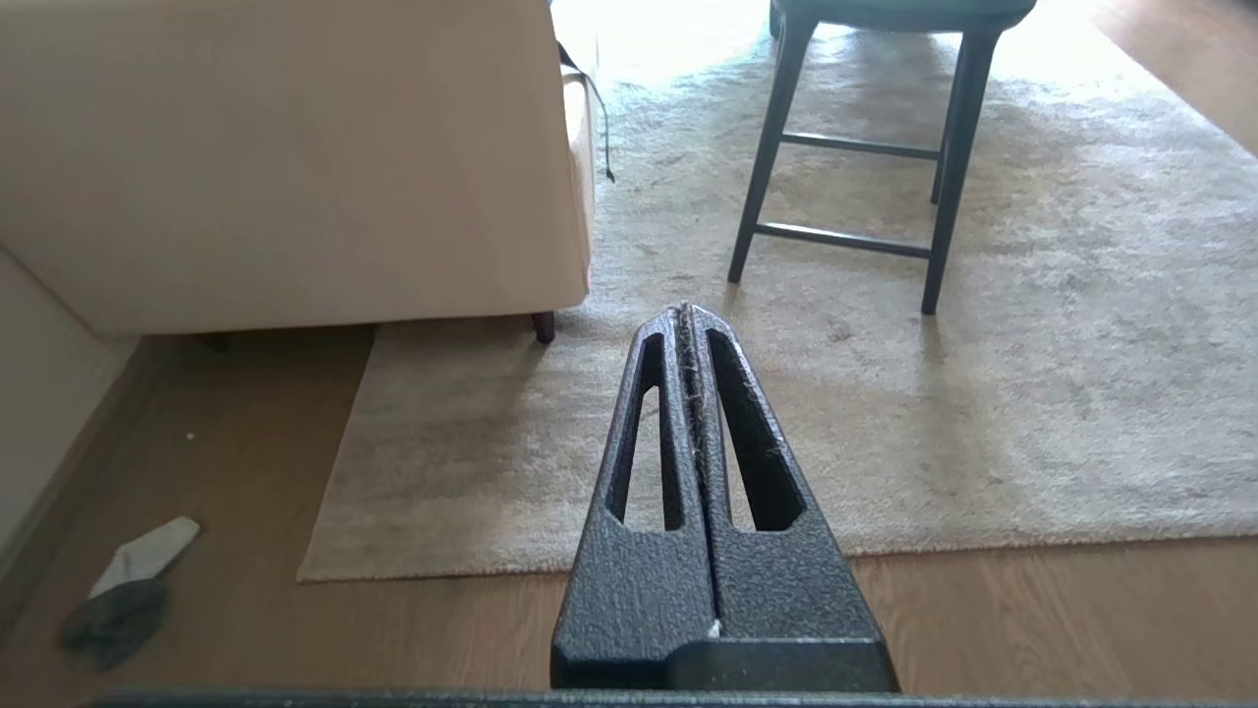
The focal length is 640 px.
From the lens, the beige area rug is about 107.9 centimetres away.
